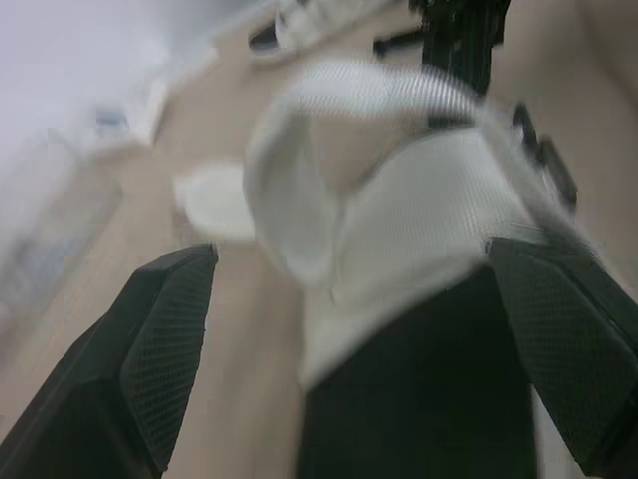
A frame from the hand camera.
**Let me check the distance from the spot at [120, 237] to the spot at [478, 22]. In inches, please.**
14.0 in.

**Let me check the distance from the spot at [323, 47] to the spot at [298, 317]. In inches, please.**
15.1 in.

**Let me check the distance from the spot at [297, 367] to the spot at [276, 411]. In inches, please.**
0.8 in.

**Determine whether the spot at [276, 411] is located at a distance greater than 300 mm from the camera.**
No.

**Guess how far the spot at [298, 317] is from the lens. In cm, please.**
20.3 cm.

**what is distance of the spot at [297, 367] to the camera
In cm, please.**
18.4 cm.

